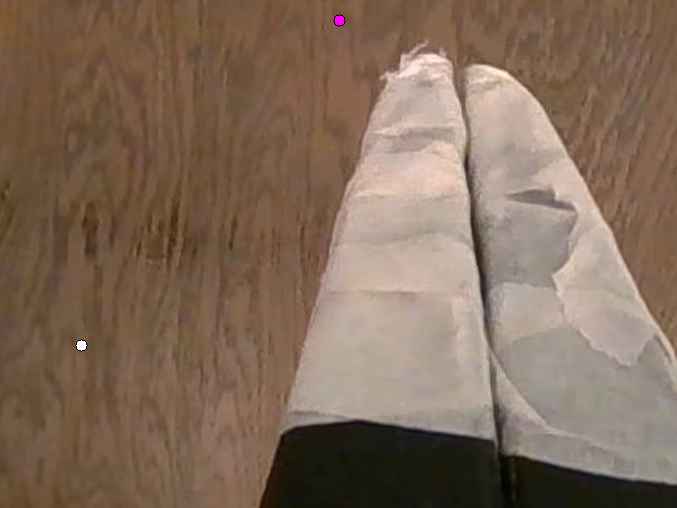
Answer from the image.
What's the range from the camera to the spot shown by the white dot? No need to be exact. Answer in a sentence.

In camera coordinates, the spot shown by the white dot has a depth of 0.65m.

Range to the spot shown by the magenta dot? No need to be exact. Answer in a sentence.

The camera is separated from the spot shown by the magenta dot by 0.67m.

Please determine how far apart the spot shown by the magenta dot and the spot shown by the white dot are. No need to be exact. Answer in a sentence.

The spot shown by the magenta dot and the spot shown by the white dot are 0.27m apart.

